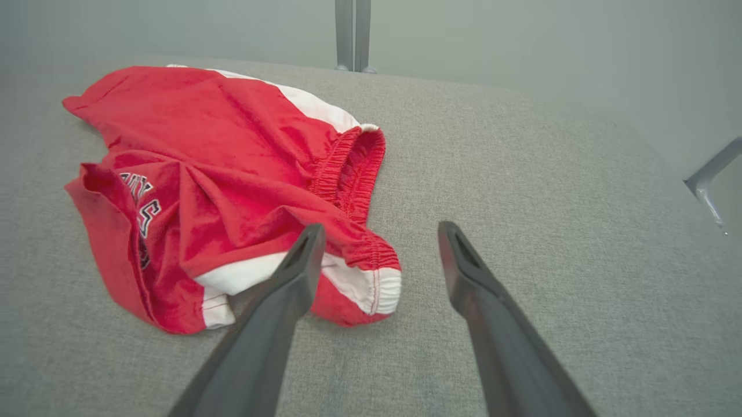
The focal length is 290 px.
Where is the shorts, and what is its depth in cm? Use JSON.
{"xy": [231, 150], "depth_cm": 24.9}
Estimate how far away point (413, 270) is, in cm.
20.7
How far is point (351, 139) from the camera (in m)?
0.241
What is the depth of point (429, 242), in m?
0.222
